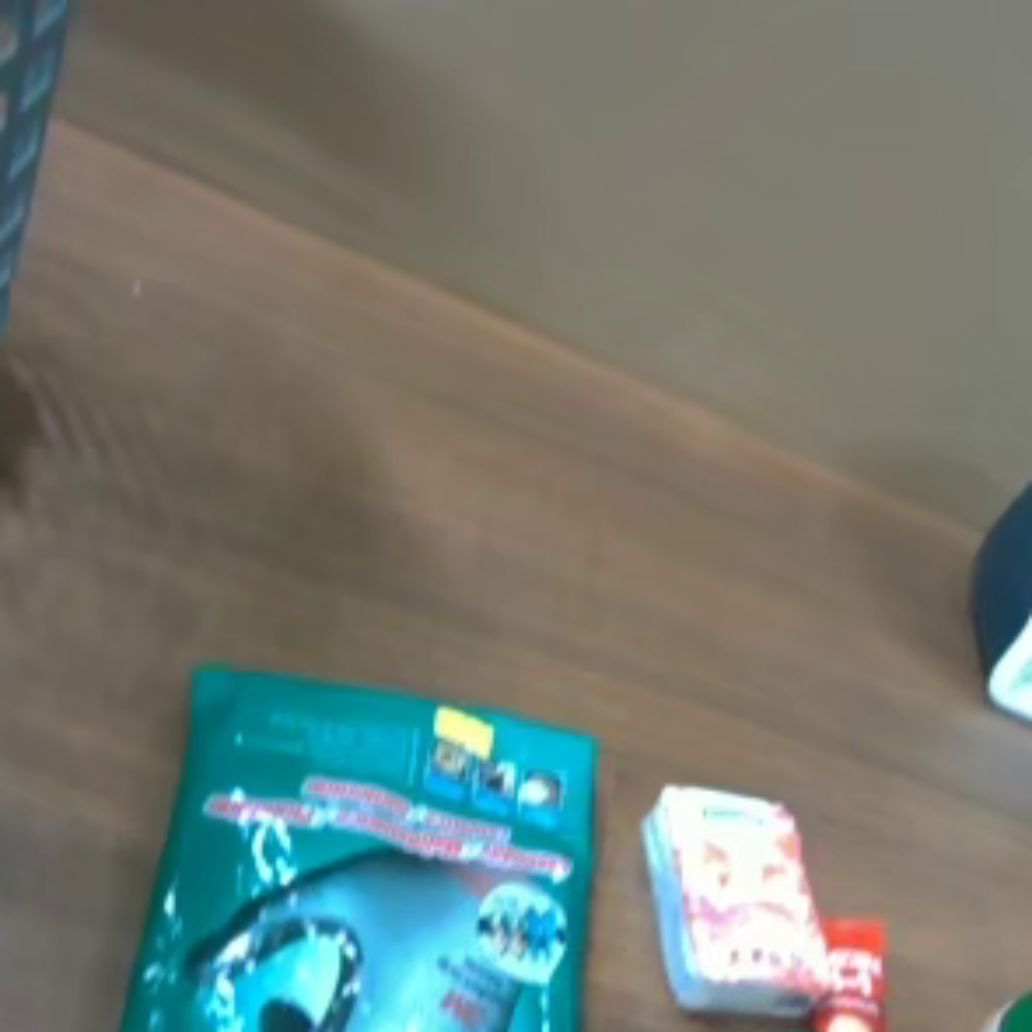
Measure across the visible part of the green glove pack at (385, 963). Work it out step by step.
Actual size ≈ 12.7 cm
Edge pixels: (136, 961), (581, 965)
Size in the image = sqrt((581 - 136)^2 + (965 - 961)^2) = 445 px
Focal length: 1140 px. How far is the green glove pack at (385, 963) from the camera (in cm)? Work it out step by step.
Depth = focal length * actual size / size in the image = 1140 * 12.7 / 445 = 32.5 cm
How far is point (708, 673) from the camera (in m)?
0.497
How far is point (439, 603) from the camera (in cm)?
45.7
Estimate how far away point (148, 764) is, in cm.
35.5
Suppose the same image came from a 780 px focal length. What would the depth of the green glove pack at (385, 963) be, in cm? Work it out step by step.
Depth = focal length * actual size / size in the image = 780 * 12.7 / 445 = 22.3 cm
